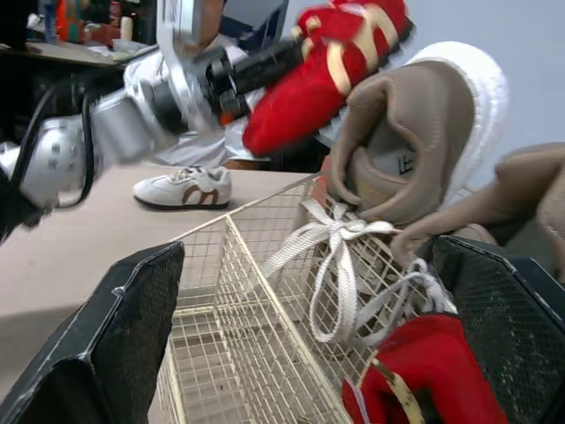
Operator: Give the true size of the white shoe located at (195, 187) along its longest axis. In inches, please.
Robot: Roughly 5.8 inches.
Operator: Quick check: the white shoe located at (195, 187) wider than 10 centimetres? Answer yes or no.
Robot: No
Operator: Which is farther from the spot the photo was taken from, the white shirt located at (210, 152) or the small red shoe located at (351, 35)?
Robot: The white shirt lies farther out.
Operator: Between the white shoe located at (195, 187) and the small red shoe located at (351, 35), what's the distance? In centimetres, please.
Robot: Just about 36.5 centimetres.
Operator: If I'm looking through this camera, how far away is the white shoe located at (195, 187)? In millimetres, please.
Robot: It's about 548 millimetres away.
